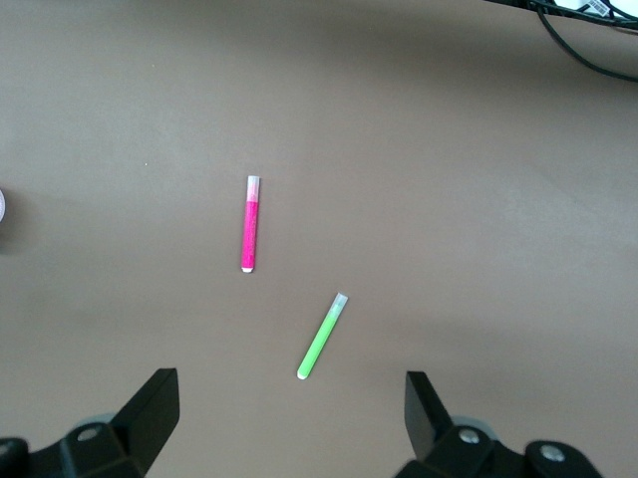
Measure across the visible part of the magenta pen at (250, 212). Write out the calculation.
Actual size: about 13.3 cm
Edge pixels: (247, 272), (253, 176)
Size in the image = sqrt((253 - 247)^2 + (272 - 176)^2) = 96 px
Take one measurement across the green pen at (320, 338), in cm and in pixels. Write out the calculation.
Actual size: about 13.4 cm
Edge pixels: (300, 378), (343, 295)
Size in the image = sqrt((343 - 300)^2 + (378 - 295)^2) = 93 px
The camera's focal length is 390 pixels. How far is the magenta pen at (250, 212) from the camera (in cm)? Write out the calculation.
Depth = focal length * actual size / size in the image = 390 * 13.3 / 96 = 54.0 cm
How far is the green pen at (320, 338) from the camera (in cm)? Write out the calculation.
Depth = focal length * actual size / size in the image = 390 * 13.4 / 93 = 56.2 cm
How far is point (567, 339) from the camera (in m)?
0.543
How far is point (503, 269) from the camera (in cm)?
53.9
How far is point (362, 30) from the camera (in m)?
0.527
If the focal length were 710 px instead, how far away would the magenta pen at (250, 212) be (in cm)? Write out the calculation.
Depth = focal length * actual size / size in the image = 710 * 13.3 / 96 = 98.4 cm
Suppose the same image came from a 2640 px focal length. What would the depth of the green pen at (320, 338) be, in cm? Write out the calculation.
Depth = focal length * actual size / size in the image = 2640 * 13.4 / 93 = 380.4 cm
